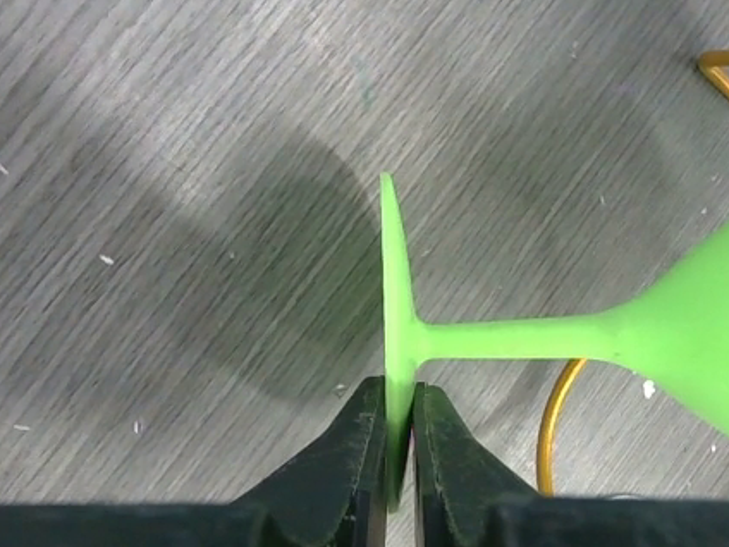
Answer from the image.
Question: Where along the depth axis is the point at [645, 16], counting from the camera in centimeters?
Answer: 20.3cm.

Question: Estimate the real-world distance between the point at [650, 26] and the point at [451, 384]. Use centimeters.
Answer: 12.6cm.

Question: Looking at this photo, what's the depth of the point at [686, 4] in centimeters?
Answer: 20.9cm.

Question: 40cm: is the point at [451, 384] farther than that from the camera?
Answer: Nope.

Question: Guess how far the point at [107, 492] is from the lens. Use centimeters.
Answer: 16.9cm.

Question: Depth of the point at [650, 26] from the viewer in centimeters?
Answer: 20.5cm.

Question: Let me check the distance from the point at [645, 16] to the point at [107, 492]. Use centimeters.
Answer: 20.3cm.

